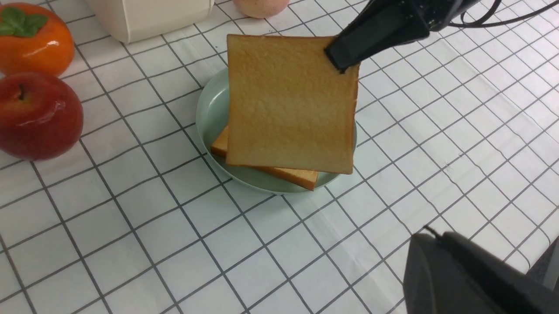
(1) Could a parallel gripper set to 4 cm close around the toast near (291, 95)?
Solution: No
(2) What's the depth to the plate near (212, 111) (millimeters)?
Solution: Roughly 455 mm
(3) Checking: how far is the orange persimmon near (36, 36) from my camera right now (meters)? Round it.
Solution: Roughly 0.40 m
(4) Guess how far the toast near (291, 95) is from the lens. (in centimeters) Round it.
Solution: Roughly 33 cm
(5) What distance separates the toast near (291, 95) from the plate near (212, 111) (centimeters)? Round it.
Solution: Roughly 16 cm
